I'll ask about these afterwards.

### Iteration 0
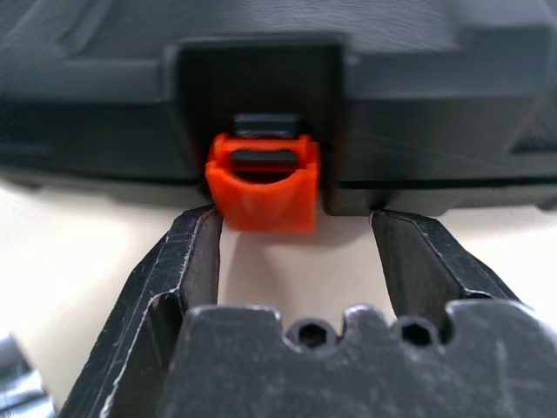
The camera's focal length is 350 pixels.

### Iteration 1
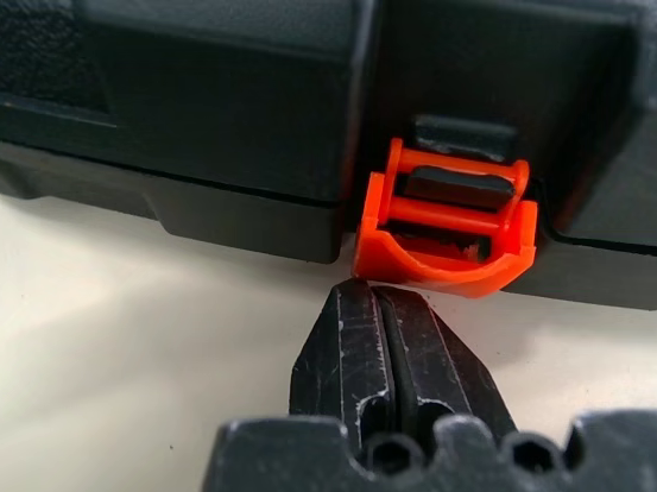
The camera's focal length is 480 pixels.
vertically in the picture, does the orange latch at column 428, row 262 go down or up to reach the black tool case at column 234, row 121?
Up
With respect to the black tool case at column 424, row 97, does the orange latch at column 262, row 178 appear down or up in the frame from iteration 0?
Down
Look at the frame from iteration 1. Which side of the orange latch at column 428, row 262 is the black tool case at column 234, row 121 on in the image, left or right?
Left
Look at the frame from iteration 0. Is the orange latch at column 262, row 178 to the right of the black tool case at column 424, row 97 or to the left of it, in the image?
Left
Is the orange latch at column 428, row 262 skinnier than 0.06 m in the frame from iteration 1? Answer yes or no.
Yes
